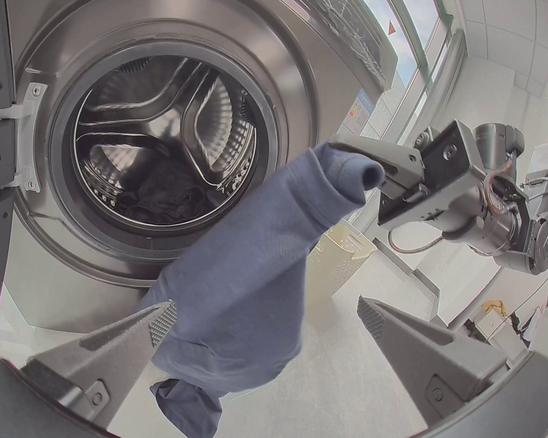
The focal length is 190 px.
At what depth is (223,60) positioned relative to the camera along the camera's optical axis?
168mm

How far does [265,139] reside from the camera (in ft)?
0.88

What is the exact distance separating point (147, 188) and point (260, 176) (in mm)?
268

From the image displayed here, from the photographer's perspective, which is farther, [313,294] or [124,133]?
[313,294]

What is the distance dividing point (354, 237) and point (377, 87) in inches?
31.00

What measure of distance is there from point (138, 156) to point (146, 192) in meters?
0.13

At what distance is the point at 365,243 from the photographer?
3.000 feet

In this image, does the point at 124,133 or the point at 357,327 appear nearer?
the point at 124,133

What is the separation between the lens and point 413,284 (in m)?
1.82

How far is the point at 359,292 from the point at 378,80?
1204 mm

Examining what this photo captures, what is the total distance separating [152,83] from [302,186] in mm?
459

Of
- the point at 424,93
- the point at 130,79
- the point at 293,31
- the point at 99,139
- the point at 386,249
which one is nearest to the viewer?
the point at 293,31

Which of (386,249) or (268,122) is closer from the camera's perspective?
(268,122)

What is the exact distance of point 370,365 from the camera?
26.43 inches

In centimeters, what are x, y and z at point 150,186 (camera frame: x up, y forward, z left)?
(7.0, 38.1, 27.8)

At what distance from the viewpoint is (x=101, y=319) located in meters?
0.30

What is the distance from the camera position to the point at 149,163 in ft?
1.41

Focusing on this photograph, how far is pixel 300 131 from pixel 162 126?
1.145ft

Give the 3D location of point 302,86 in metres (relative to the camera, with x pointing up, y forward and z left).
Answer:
(0.184, 0.233, -0.042)

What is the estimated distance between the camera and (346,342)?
0.74 metres

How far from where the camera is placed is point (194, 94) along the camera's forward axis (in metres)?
0.39

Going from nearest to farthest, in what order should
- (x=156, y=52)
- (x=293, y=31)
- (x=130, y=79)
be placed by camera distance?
(x=156, y=52) < (x=293, y=31) < (x=130, y=79)

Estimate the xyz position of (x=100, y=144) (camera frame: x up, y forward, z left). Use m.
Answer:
(0.180, 0.352, 0.432)
